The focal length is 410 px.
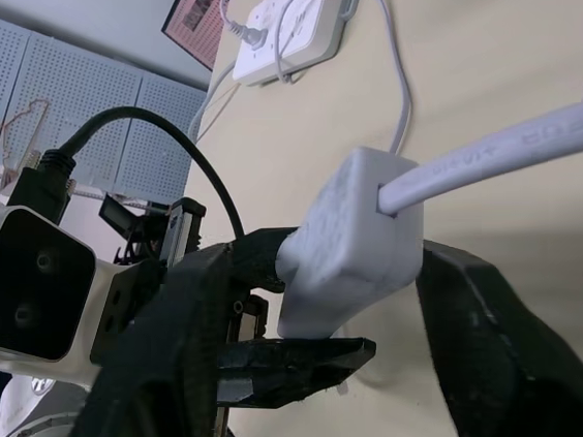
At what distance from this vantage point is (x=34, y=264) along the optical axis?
132 mm

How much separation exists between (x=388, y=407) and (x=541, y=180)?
12.6 centimetres

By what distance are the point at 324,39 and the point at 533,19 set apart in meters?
0.178

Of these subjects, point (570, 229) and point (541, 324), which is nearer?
point (541, 324)

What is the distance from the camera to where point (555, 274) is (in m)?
0.154

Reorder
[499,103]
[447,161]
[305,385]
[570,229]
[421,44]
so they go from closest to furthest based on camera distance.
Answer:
[447,161] → [305,385] → [570,229] → [499,103] → [421,44]

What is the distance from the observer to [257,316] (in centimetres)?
17.0

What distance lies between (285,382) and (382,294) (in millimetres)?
45

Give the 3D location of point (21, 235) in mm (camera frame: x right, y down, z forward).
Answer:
(-88, 5, 129)

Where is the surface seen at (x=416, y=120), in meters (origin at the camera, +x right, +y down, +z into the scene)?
(0.072, -0.057, 0.239)

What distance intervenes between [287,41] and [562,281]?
1.006 ft

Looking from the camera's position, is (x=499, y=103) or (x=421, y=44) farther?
(x=421, y=44)

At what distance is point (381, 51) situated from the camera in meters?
0.284

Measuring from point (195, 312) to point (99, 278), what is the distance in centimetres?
11.1

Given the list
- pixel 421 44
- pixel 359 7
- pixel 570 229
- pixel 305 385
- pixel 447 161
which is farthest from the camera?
pixel 359 7

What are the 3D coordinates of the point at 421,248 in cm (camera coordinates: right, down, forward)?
(2.4, 0.6, 7.7)

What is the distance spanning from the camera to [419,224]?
0.256ft

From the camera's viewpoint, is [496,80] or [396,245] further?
[496,80]

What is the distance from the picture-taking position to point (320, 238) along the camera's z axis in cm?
8.6

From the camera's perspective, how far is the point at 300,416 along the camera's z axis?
0.257 meters

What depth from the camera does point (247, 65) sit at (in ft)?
1.482

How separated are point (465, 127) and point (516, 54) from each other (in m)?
0.039

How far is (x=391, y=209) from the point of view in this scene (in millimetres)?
75
